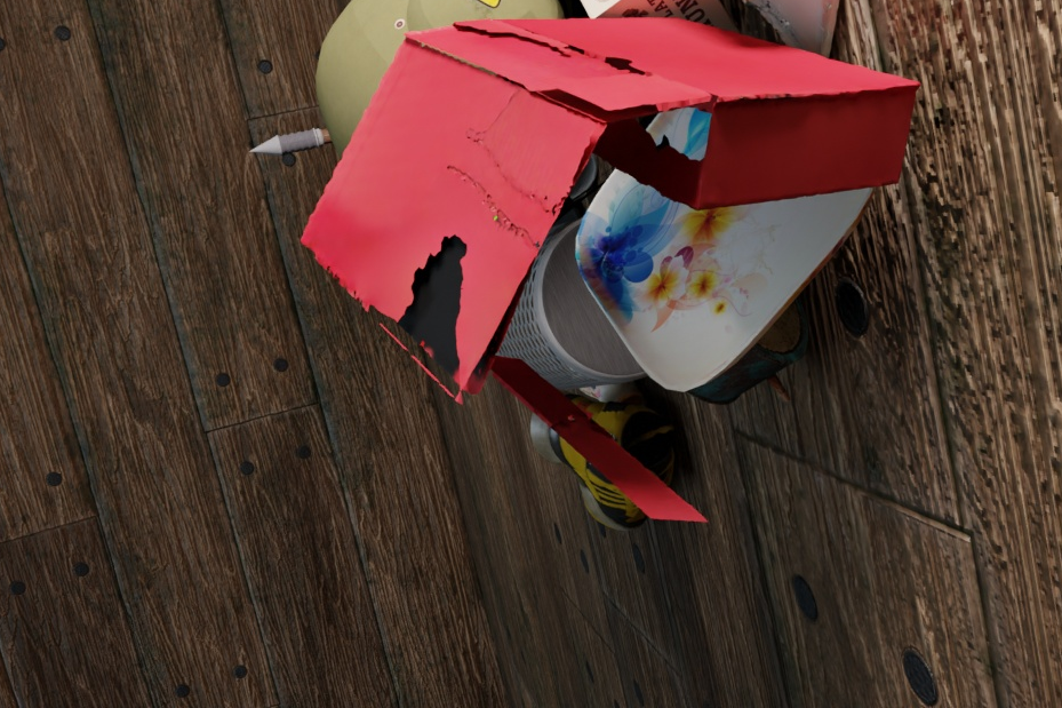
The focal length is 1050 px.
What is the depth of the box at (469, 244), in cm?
51.1
